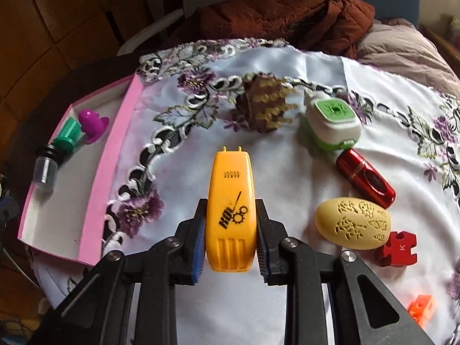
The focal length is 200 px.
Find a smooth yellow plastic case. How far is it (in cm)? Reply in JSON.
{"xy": [230, 231], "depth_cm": 9.0}
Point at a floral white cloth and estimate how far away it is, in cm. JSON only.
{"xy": [157, 197], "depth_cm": 18.6}
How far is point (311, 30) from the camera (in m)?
0.431
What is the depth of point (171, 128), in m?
0.242
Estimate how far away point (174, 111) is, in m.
0.258
